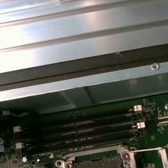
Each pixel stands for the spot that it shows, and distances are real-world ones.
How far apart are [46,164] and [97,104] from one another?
0.098m

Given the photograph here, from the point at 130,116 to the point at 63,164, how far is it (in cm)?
10.1

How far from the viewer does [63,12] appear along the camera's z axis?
0.345m

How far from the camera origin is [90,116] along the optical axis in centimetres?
29.5

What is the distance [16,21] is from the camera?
0.352m

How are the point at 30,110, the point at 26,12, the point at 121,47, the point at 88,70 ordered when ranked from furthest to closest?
1. the point at 26,12
2. the point at 121,47
3. the point at 30,110
4. the point at 88,70

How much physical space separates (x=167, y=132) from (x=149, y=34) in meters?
0.134

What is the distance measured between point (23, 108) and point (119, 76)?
0.480 ft

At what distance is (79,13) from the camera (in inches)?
13.45

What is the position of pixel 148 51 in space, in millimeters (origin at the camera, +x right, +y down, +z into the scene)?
(42, -20, 152)

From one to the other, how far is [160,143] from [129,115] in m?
0.052

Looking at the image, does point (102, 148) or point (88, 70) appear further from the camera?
point (102, 148)

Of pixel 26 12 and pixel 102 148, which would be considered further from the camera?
pixel 26 12

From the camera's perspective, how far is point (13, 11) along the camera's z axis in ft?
1.167

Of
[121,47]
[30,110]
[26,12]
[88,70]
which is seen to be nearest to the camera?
[88,70]

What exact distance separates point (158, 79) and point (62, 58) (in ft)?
0.511

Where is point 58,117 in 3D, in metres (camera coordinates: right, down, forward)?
(-0.033, 0.043, 0.301)

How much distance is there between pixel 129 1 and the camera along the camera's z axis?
0.336 metres

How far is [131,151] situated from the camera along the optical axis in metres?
0.276

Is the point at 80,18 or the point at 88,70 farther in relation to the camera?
the point at 80,18

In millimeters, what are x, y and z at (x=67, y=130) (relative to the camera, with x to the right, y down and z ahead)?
(-21, 59, 294)

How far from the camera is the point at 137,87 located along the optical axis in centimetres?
23.8

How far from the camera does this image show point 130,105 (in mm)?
292
